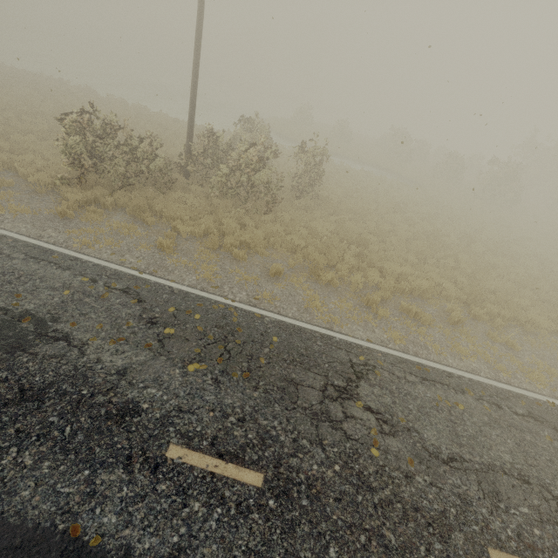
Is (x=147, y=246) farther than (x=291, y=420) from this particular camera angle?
Yes

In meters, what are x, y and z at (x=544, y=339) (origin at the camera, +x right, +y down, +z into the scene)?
(8.88, 2.03, 9.33)

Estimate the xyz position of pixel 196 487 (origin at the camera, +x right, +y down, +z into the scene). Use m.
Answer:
(-1.17, 2.96, 3.96)

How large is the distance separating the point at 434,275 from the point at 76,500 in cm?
1107

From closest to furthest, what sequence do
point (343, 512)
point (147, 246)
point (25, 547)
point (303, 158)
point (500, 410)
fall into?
point (25, 547), point (343, 512), point (500, 410), point (147, 246), point (303, 158)

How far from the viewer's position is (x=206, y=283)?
25.7 feet

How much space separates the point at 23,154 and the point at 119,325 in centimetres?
1077

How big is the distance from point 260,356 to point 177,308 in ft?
7.60

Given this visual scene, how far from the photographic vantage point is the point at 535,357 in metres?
8.52

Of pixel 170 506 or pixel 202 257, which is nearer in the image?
pixel 170 506

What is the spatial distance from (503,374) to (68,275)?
11.4 m

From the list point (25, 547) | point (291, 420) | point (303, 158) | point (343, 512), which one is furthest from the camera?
point (303, 158)

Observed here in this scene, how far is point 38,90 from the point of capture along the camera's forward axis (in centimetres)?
1945

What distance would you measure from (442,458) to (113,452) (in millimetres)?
5544

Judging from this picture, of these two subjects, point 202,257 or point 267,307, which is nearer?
point 267,307

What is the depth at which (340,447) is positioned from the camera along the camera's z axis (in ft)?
15.9

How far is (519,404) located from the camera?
661 centimetres

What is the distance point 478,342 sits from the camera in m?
8.48

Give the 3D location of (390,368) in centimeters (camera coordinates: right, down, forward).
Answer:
(264, 212, 662)

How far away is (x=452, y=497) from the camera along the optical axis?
4.60 metres

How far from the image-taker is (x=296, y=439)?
15.7 ft

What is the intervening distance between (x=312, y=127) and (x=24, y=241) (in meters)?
34.4
